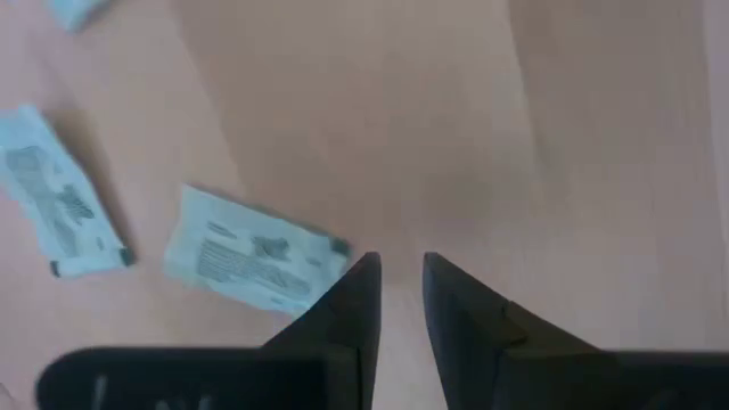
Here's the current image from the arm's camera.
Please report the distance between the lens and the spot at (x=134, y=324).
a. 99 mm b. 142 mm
b. 142 mm
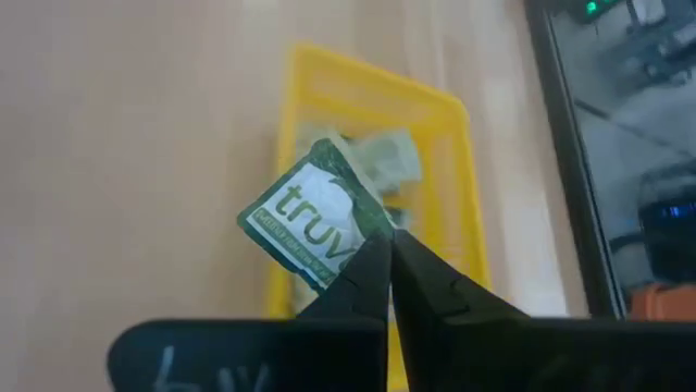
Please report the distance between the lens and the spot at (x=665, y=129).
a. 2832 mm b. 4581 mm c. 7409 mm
a. 2832 mm
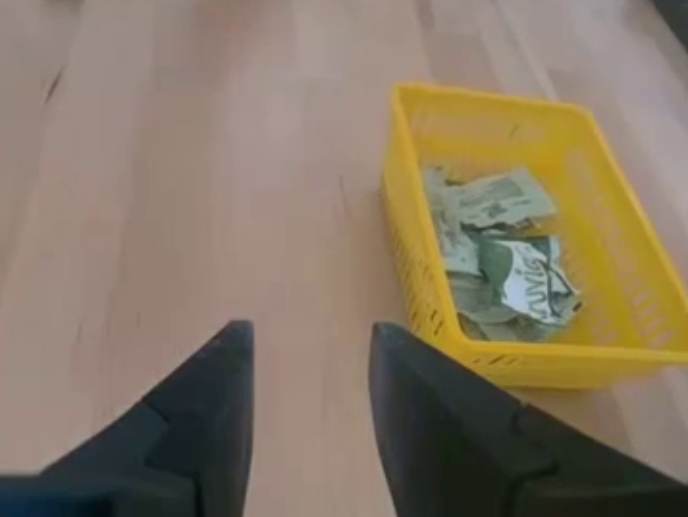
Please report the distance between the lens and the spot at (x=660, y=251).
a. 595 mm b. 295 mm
b. 295 mm
